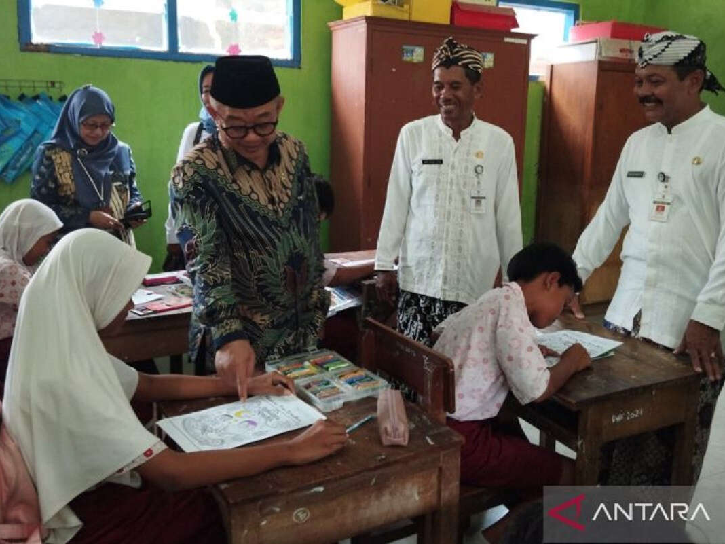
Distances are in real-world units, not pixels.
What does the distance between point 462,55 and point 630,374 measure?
1.28 metres

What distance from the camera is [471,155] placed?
8.47ft

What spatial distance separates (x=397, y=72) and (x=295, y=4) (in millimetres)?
855

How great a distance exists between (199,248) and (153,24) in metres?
3.08

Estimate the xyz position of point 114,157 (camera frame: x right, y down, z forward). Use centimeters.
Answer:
(-127, -59, 356)

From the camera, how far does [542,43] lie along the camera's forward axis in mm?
5723

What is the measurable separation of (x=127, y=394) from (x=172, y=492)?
0.35m

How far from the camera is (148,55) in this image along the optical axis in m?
4.20

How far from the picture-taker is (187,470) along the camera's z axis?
130 cm

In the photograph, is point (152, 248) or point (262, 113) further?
point (152, 248)

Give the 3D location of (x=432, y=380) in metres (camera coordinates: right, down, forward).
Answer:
(0.17, 0.26, 1.69)

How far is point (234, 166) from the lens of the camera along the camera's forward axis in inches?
67.7

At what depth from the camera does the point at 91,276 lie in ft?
4.65

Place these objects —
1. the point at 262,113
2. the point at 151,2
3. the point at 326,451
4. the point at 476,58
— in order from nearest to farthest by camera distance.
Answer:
the point at 326,451, the point at 262,113, the point at 476,58, the point at 151,2

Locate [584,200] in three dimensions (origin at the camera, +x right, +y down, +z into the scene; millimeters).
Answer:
(1699, -544, 5289)

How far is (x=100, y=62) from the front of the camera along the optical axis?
4074 millimetres

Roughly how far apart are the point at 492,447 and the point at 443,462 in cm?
45

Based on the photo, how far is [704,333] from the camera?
1970 mm

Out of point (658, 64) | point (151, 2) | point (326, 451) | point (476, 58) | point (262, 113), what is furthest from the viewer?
point (151, 2)

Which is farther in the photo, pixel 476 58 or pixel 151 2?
pixel 151 2

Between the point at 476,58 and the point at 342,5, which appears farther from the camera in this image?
the point at 342,5

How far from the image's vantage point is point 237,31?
448 centimetres

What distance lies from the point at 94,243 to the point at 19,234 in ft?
5.27
